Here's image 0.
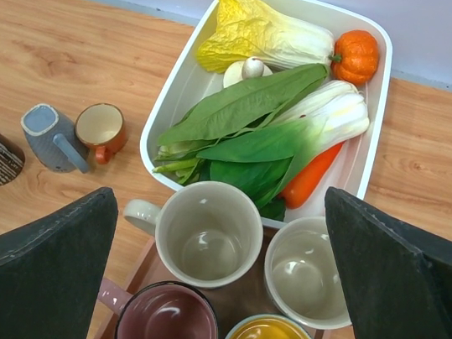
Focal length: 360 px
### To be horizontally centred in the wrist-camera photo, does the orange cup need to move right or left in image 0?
right

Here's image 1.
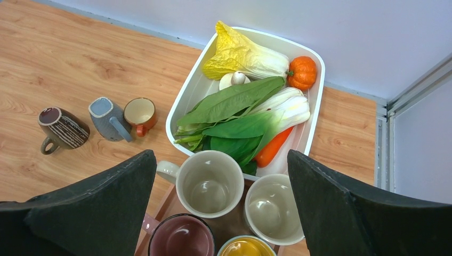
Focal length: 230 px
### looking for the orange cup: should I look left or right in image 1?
left

